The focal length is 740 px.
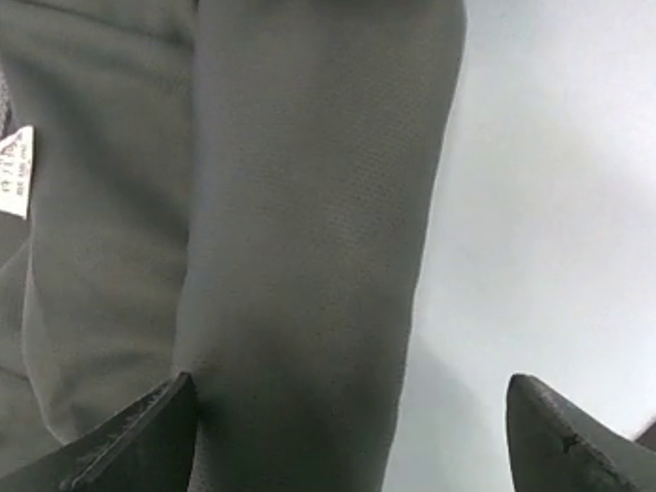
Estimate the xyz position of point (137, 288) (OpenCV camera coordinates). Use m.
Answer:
(-0.050, 0.011, 0.195)

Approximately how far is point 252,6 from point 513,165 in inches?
3.05

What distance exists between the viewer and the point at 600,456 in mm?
99

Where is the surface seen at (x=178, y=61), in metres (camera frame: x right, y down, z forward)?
(-0.039, -0.047, 0.198)

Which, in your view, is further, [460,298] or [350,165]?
[460,298]

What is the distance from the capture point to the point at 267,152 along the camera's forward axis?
0.531 ft

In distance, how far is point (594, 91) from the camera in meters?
0.193

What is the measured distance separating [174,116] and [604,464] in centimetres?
14.4

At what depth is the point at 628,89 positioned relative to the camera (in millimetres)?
191

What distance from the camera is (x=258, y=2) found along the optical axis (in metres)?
0.169

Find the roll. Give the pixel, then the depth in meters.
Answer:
(305,228), 0.157 meters

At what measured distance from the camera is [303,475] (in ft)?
0.491

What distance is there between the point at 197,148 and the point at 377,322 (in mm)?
59

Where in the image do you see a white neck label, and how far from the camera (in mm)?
(8, 167), 215 mm

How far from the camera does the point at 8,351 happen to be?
202 millimetres

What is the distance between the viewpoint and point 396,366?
163 millimetres

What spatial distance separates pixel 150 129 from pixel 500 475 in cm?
13.0

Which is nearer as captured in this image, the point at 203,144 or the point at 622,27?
the point at 203,144

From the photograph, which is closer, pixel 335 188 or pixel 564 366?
pixel 335 188
